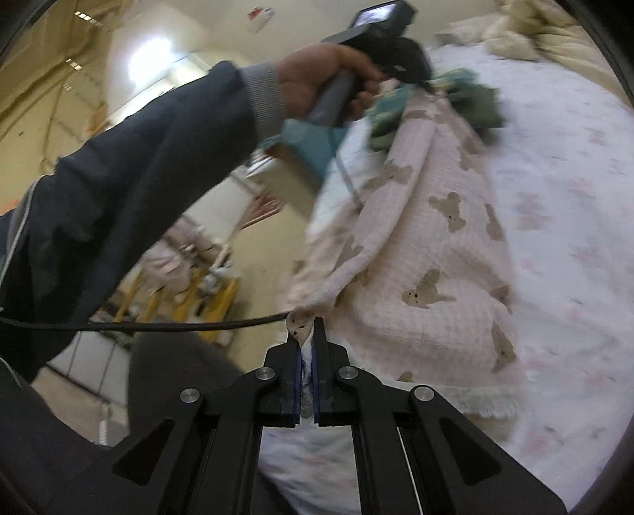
Give me the direct distance from the point at (x=341, y=192) to the point at (x=276, y=470).
1: 809 mm
2: 251 mm
3: 371 mm
4: 548 mm
-> 4: 548 mm
Give me the direct distance from the point at (x=515, y=250) to the point at (x=270, y=458).
1: 225 mm
2: 414 mm
-> 2: 414 mm
Give me the direct distance from the point at (x=295, y=436) to the point at (x=257, y=283).
1: 839 mm
2: 1381 mm
-> 2: 1381 mm
How far back from the lens is the point at (x=341, y=192)?
1: 539 mm
2: 324 mm
-> 1: 539 mm
Note to self: check how much farther the point at (x=197, y=309) is from the camera than the point at (x=276, y=470).
1: 10371 mm
2: 5250 mm
3: 2657 mm
4: 1345 mm
-> 4: 1345 mm
